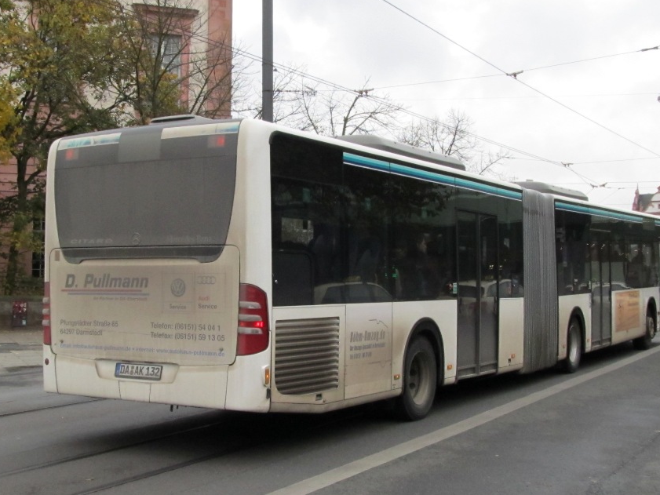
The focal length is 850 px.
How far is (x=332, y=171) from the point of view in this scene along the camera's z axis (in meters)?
8.02

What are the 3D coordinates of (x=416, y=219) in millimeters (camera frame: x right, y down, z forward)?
(956, -313, 9429)

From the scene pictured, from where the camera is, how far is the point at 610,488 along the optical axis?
6.58 meters

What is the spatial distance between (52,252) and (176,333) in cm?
174

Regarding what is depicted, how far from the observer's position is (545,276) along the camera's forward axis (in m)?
13.1

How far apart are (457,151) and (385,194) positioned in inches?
1426

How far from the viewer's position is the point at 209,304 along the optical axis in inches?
282

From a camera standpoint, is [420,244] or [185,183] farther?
[420,244]

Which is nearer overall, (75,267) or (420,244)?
(75,267)

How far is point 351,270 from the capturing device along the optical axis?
8163mm

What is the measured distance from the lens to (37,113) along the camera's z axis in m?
24.6

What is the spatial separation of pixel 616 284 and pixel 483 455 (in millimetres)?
9694

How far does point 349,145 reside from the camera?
27.3 ft

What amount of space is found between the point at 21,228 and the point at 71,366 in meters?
17.1

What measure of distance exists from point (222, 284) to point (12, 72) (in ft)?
60.4

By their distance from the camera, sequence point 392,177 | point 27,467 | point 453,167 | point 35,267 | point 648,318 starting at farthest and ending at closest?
point 35,267, point 648,318, point 453,167, point 392,177, point 27,467

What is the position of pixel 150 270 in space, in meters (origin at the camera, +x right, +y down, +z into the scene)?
(-1.58, 0.20, 7.53)

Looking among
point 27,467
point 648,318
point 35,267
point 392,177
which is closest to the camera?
point 27,467

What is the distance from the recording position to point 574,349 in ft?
46.9

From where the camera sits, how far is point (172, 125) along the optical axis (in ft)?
25.2

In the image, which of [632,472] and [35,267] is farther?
[35,267]

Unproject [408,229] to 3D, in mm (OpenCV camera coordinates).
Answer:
(850, -196, 9227)

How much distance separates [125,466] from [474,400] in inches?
213
